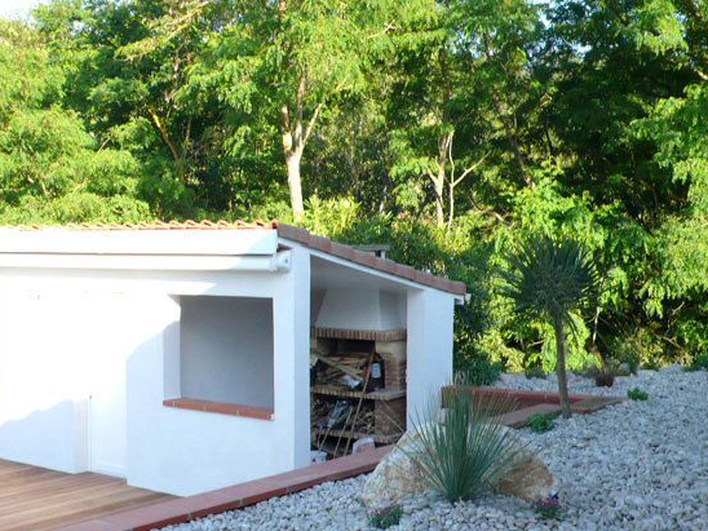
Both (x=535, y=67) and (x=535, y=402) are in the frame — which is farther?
(x=535, y=67)

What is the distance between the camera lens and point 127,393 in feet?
29.4

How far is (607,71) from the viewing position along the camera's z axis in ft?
57.9

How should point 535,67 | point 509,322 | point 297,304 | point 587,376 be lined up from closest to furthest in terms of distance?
point 297,304, point 587,376, point 509,322, point 535,67

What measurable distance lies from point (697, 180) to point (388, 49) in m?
6.81

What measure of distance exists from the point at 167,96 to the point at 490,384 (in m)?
13.0

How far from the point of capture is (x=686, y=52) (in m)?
15.9

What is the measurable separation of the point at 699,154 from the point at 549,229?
3.26 metres

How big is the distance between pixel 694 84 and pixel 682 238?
3151 mm

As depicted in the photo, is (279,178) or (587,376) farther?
(279,178)

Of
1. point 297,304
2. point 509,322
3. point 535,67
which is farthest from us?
point 535,67

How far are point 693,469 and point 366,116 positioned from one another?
54.1 ft

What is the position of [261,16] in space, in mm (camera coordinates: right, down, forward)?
(-1817, -4919, 17345)

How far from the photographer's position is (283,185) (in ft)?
70.1

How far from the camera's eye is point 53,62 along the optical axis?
20481 mm

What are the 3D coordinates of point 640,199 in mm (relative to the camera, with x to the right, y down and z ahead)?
(5890, -1355, 17815)

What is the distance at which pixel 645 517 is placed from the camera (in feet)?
15.8

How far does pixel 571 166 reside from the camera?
18.9 meters

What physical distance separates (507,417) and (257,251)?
260 cm

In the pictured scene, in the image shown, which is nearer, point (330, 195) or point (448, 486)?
point (448, 486)

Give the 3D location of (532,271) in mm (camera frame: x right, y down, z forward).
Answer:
(1539, 56, 7461)

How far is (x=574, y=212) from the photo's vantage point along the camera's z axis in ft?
55.2

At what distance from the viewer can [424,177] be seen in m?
20.5
